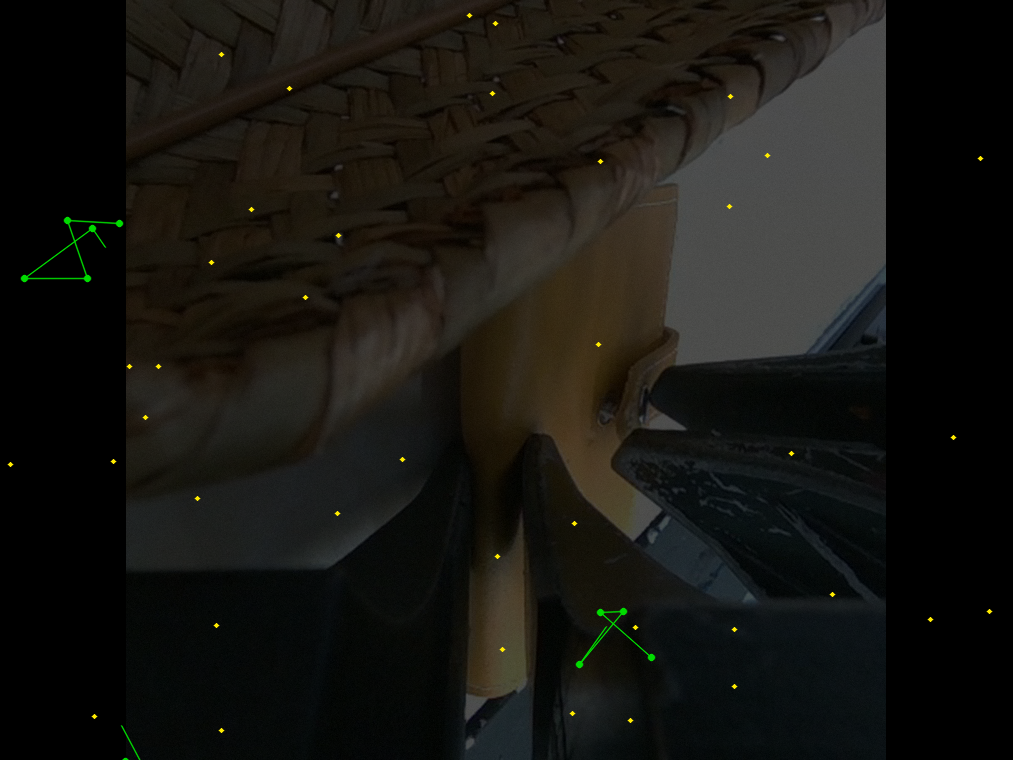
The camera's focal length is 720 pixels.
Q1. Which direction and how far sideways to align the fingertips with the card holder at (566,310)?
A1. Roughly 1.3 cm to the right for the card holder at (566,310).

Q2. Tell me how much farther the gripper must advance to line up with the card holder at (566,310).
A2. Roughly 1.6 cm ahead of the tips.

